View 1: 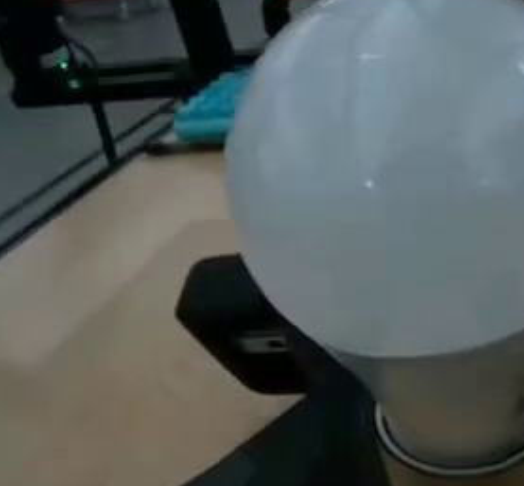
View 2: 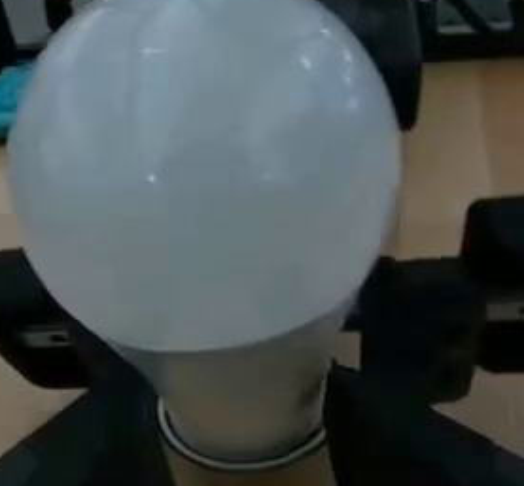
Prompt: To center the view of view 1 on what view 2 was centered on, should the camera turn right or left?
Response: right

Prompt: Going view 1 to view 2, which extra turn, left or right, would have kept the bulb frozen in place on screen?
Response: left

